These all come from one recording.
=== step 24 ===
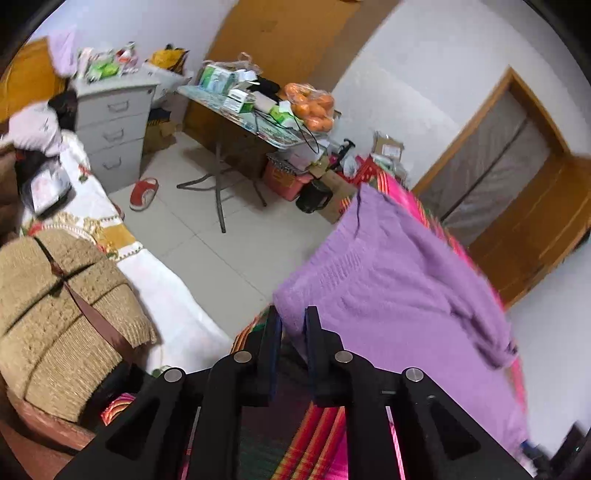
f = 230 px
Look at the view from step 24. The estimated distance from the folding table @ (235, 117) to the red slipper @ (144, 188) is 60 cm.
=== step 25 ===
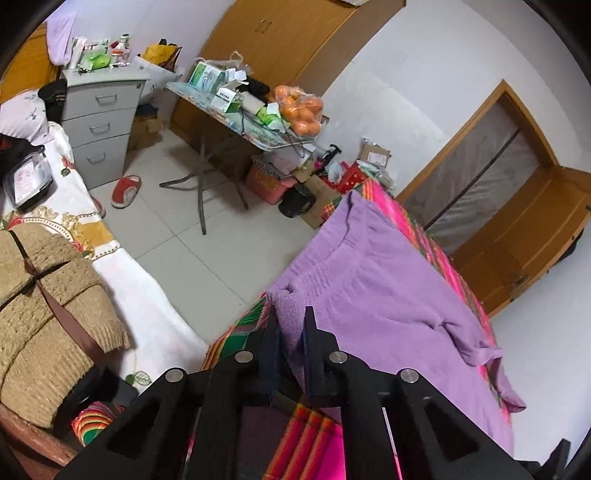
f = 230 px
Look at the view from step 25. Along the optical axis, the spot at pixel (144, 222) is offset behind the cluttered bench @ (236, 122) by 20 cm.
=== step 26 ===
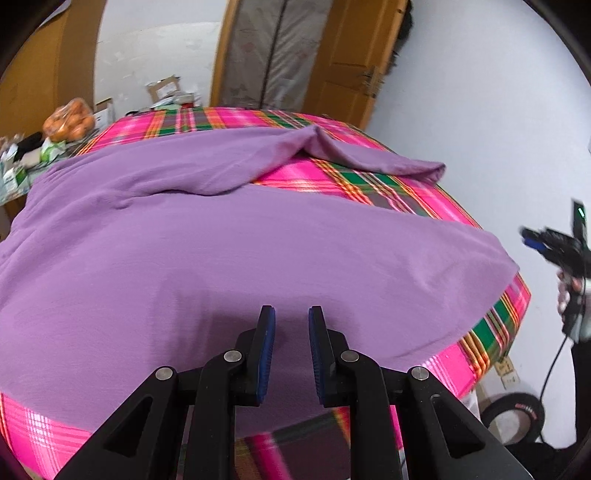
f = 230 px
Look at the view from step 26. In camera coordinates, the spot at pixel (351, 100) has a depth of 109 cm.
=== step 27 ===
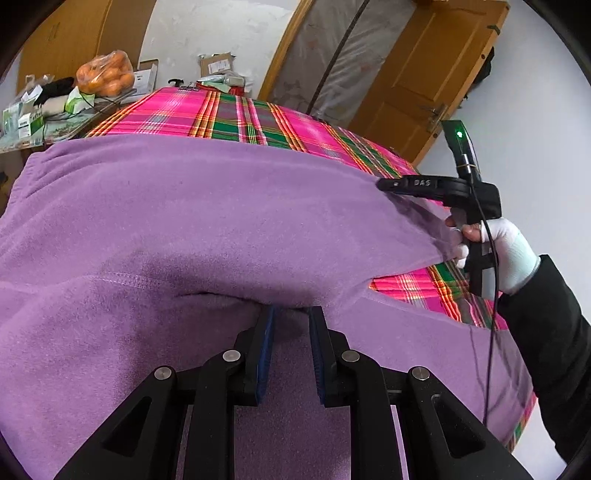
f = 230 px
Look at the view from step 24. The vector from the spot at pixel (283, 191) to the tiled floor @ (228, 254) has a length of 67 cm.
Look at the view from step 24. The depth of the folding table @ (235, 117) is 68 cm.
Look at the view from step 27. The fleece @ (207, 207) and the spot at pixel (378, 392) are 16 cm apart.
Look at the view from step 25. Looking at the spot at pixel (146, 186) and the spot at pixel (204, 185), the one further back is the spot at pixel (204, 185).
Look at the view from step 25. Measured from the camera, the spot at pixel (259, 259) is 116 cm away.
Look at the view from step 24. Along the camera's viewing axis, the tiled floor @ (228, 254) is 103 cm out.
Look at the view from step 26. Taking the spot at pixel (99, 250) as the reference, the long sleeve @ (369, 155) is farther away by 26 cm.
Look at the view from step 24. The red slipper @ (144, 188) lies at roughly 92 cm from the camera.
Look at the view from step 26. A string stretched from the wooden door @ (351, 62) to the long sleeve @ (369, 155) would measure 119 cm.
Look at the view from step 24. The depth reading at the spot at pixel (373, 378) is 6 cm.
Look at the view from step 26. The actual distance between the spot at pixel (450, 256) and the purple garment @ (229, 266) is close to 25 cm.
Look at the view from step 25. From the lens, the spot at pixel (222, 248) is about 106 cm away.
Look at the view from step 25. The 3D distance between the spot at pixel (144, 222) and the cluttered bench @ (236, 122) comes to 61 cm.
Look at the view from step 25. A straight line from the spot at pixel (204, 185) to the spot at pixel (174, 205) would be 29 cm long.
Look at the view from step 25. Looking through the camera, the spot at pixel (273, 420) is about 9 cm away.
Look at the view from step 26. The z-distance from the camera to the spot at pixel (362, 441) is 4 cm.
